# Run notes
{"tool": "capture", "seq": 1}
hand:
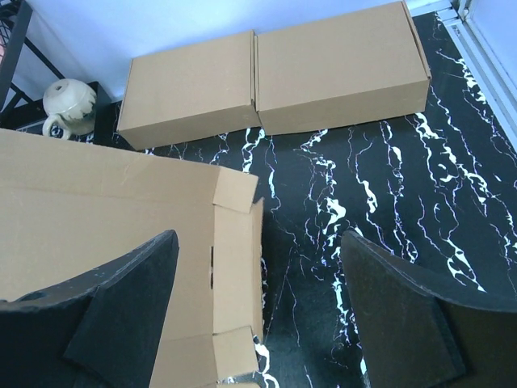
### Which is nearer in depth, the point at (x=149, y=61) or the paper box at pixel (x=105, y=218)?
The paper box at pixel (x=105, y=218) is closer to the camera.

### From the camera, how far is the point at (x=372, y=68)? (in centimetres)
About 48.1 cm.

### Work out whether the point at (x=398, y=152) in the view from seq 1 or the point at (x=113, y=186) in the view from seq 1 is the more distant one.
Farther: the point at (x=398, y=152) in the view from seq 1

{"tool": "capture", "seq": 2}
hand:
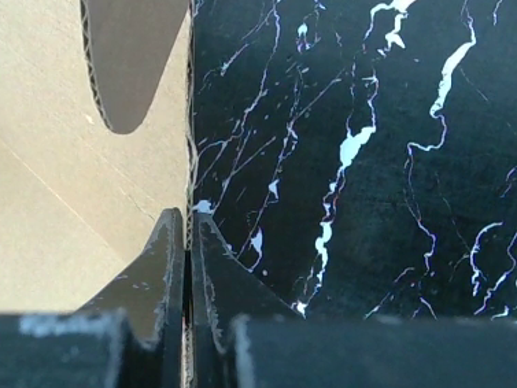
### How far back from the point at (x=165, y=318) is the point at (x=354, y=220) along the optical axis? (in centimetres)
23.9 cm, approximately.

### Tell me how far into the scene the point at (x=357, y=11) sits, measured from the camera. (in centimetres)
Depth: 33.8 cm.

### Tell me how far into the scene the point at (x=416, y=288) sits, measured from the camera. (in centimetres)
Its depth is about 30.1 cm.

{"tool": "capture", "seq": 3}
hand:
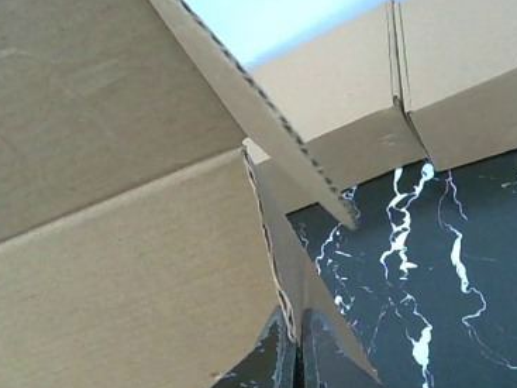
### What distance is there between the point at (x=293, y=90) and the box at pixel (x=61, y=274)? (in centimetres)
Looks like 38.7 cm.

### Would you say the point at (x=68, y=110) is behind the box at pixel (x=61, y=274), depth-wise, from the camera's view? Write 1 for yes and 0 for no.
0

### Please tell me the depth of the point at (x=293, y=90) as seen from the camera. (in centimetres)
That's 53.4 cm.

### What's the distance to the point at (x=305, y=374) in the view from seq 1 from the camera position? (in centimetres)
Somewhere near 38.8 cm.

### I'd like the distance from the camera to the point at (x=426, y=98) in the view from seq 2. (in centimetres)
It's 31.8 cm away.

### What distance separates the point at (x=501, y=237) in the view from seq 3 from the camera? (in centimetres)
About 35.7 cm.

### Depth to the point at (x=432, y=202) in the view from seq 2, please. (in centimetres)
Roughly 30.7 cm from the viewpoint.

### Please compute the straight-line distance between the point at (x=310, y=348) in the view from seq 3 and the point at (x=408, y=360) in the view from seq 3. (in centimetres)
Around 25.3 cm.

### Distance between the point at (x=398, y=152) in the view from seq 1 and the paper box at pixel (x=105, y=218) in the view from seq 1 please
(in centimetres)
I get 41.9 cm.

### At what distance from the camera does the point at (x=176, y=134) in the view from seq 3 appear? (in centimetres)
The camera is 15.4 cm from the point at (x=176, y=134) in the view from seq 3.

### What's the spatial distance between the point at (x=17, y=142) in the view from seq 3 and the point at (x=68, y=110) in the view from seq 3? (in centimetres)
Around 1.8 cm.

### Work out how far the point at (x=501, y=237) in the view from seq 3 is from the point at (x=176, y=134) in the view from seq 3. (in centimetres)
Roughly 27.8 cm in a straight line.

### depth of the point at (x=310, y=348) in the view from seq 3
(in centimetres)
About 10.9 cm from the camera.

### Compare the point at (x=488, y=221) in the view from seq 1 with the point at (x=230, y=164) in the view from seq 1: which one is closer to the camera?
The point at (x=488, y=221) in the view from seq 1 is the nearer one.

